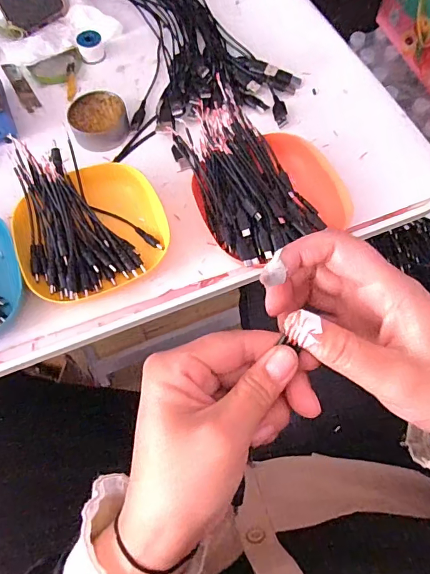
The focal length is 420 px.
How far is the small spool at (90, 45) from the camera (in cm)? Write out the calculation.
Edge pixels: (90, 29), (90, 64)
Real size ≈ 4.3 cm
Size in pixels = 64 − 29 = 35 px
Distance = focal length × real size ÷ size in pixels = 420 × 4.3 ÷ 35 = 51.6 cm
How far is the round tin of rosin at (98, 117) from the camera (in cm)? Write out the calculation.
Edge pixels: (67, 121), (129, 121)
Real size ≈ 6.9 cm
Size in pixels = 129 − 67 = 62 px
Distance = focal length × real size ÷ size in pixels = 420 × 6.9 ÷ 62 = 46.7 cm
